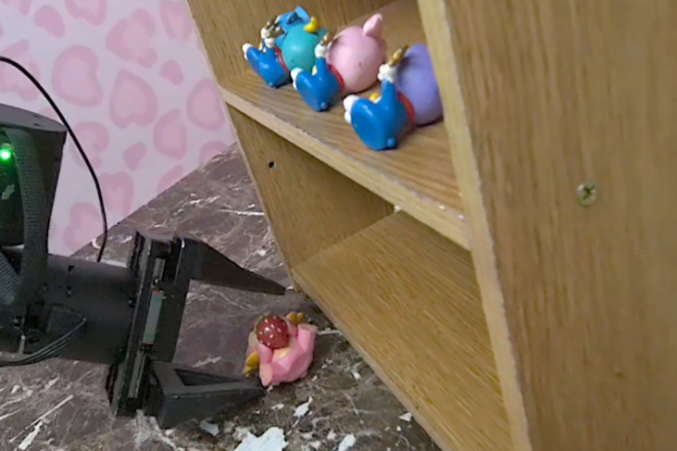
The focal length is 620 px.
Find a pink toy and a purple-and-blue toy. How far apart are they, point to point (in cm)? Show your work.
Pink toy: pixel (352, 56), depth ≈ 30.0 cm
Purple-and-blue toy: pixel (402, 103), depth ≈ 23.6 cm
Gap in the image plane ≈ 3.9 cm
Depth gap = 30.0 - 23.6 = 6.4 cm
Total distance = sqrt(gap in the image plane^2 + depth gap^2) = sqrt(3.9^2 + 6.4^2) = 7.5 cm
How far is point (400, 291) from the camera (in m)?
0.438
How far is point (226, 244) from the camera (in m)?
0.648
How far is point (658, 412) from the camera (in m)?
0.234
